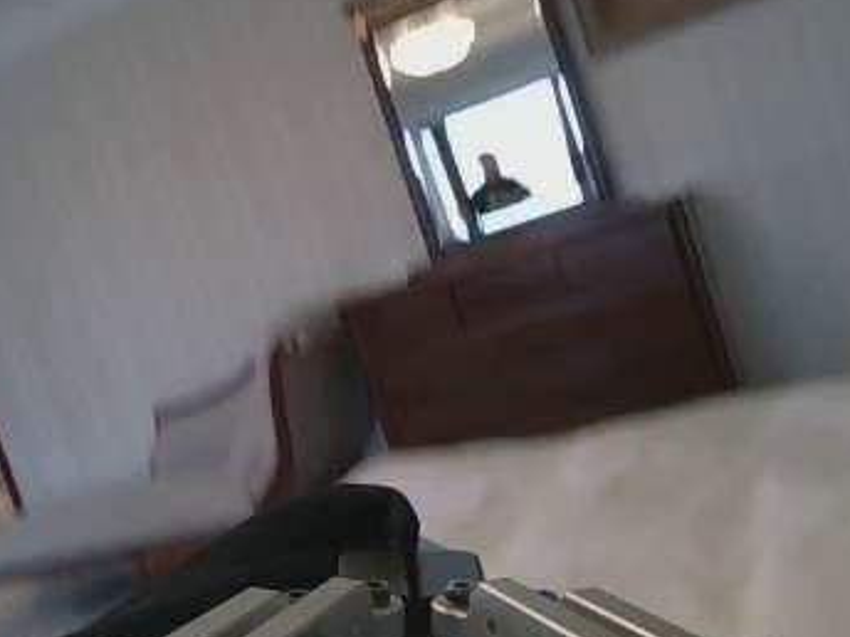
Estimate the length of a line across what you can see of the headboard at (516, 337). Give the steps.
True size ≈ 110.8 cm
Edges: (369, 378), (705, 285)
Size in pixels = √((705 − 369)² + (378 − 285)²) = 349 px
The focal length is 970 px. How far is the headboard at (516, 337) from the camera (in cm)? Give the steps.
Distance from the camera = focal length × true size / size in pixels = 970 × 110.8 / 349 = 308.0 cm
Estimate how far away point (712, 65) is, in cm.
312.1
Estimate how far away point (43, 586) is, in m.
4.403
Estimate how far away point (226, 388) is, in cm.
399.5
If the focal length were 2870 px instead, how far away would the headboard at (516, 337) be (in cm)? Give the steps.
Distance from the camera = focal length × true size / size in pixels = 2870 × 110.8 / 349 = 911.2 cm
